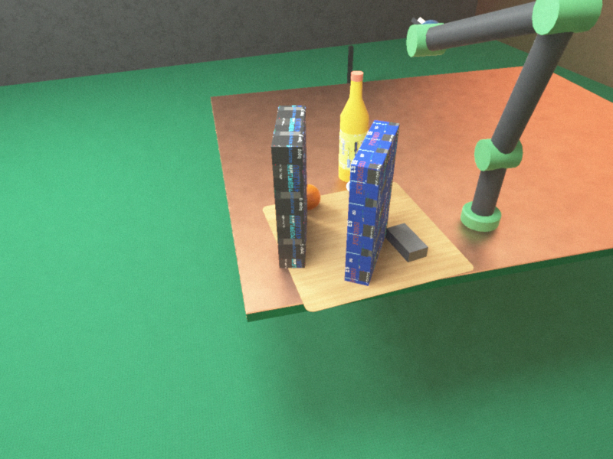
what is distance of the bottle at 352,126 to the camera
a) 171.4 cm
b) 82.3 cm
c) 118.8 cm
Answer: c)
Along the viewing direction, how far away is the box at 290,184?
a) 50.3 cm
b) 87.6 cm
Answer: b)
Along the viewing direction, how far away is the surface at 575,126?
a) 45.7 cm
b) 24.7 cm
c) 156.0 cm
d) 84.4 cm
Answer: c)
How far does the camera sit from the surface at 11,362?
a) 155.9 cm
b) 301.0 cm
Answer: a)
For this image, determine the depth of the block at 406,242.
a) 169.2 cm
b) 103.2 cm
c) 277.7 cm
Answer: b)
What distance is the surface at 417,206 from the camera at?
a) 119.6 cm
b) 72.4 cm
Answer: a)
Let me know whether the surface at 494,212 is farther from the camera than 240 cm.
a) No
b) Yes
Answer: a)
